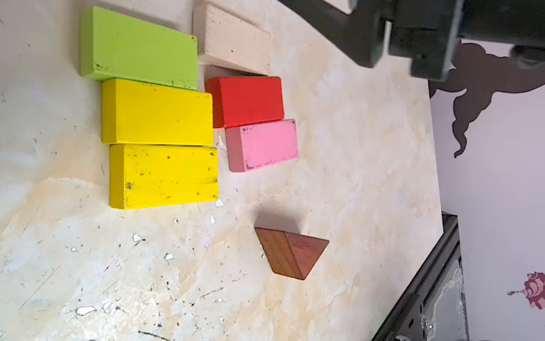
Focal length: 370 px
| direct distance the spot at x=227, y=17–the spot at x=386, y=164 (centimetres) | 28.7 |
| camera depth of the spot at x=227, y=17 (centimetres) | 23.0 |
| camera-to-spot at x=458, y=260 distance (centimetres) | 66.6 |
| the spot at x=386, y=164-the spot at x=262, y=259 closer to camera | spot at x=262, y=259 |
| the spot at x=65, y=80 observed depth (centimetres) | 17.0 |
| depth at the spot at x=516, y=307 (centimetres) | 65.2 |
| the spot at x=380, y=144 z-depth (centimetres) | 43.5 |
